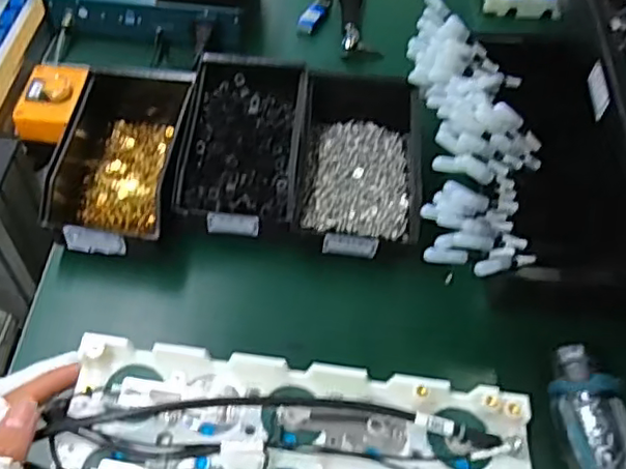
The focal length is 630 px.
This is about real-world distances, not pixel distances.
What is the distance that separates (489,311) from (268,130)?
244 millimetres

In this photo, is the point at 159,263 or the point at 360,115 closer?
the point at 159,263

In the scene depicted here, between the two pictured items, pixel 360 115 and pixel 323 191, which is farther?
pixel 360 115

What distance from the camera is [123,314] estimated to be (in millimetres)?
531

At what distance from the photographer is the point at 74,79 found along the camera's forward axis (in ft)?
2.007

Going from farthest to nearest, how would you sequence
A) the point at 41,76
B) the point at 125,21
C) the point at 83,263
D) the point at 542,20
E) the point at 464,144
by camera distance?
1. the point at 542,20
2. the point at 125,21
3. the point at 41,76
4. the point at 83,263
5. the point at 464,144

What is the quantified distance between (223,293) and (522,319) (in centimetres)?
24.8

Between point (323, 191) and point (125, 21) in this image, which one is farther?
point (125, 21)

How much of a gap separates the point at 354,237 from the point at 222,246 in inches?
4.59

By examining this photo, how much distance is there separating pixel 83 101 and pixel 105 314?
0.195m

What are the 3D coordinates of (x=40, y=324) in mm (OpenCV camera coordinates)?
(-228, 76, 514)

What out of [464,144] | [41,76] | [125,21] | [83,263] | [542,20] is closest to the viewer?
[464,144]

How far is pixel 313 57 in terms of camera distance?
72.2cm

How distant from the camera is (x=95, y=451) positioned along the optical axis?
0.315m

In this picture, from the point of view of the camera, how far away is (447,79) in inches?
21.28

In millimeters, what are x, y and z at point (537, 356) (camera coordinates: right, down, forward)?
(175, 96, 535)

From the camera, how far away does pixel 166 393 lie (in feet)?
1.101

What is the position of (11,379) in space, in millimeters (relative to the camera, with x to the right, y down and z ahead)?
(-166, 80, 339)

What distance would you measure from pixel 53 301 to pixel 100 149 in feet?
0.546

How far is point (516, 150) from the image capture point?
492 millimetres

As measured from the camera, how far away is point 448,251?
465 mm

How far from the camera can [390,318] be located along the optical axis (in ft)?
1.866

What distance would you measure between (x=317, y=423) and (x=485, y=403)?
85 mm
